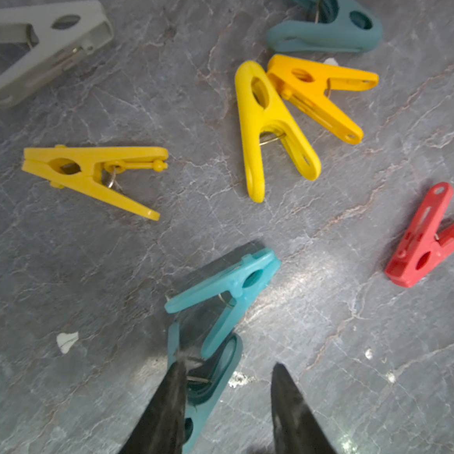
Q: wrist cam says up or down from the tool axis for the white clothespin seen at (x=65, y=31)?
A: Up
Q: Teleop check — nudging the hand 30 mm forward, would it still be short of the white clothespin seen at (x=65, y=31)? Write 1 for yes and 0 for no.
A: 1
Q: left or right to line up w/ the light teal clothespin seen at (x=203, y=393)?
A: Left
Q: How should I move, left or right, to get my gripper in line with the white clothespin seen at (x=65, y=31)?
A: Left
